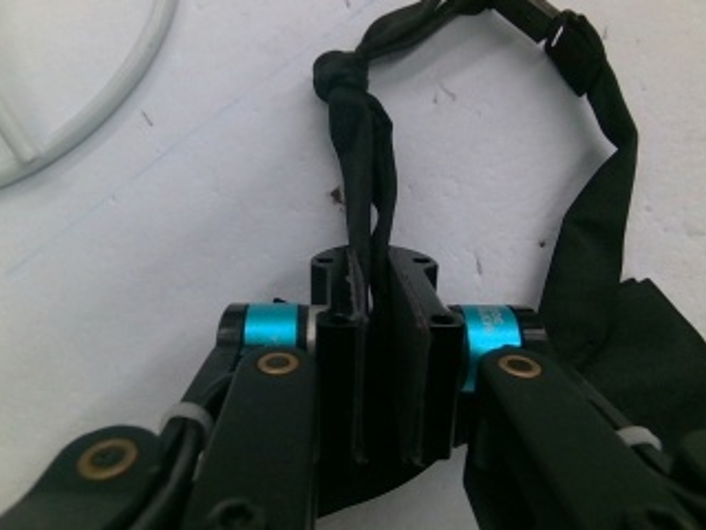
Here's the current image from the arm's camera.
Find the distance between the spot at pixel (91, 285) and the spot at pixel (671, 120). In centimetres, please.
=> 15.5 centimetres
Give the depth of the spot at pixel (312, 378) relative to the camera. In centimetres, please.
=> 6.6 centimetres
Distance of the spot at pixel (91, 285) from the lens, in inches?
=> 4.6 inches
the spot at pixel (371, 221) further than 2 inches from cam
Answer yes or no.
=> Yes
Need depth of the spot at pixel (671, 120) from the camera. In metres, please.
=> 0.128 metres
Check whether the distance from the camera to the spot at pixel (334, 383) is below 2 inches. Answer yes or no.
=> No
